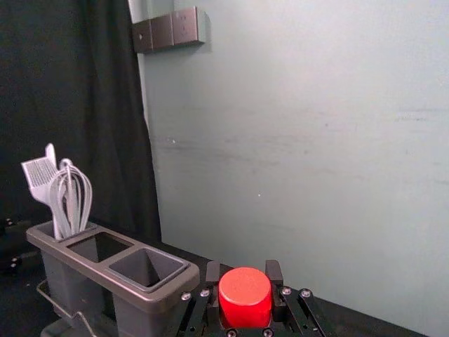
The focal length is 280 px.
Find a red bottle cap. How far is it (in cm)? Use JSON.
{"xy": [245, 298], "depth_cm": 12.3}
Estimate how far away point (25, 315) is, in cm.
40.1
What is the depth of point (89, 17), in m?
0.782
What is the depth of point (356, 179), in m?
0.646
